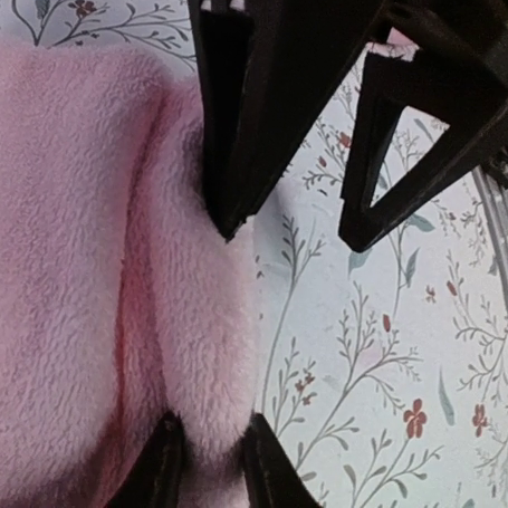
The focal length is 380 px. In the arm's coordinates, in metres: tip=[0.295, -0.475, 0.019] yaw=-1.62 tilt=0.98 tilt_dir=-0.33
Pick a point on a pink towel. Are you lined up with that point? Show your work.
Pink towel: pixel (54, 296)
Where the gripper would land if it went straight down: (212, 427)
Error right in the picture ≈ -0.045 m
Error up in the picture ≈ 0.032 m
Picture right, in the arm's axes = (cos(yaw), sin(yaw)) = (cos(-1.62), sin(-1.62)) = (-0.049, -0.999)
Picture up, in the arm's axes = (-sin(yaw), cos(yaw)) = (0.999, -0.049)
Move = error right · picture right + error up · picture up = -0.045 · (-0.049, -0.999) + 0.032 · (0.999, -0.049) = (0.034, 0.043) m
Target = tip + move = (0.295, -0.475) + (0.034, 0.043) = (0.329, -0.432) m
Length of the move = √(0.034² + 0.043²) = 0.055 m
Lined up (within 0.02 m)? 0.055 ≥ 0.02, so no
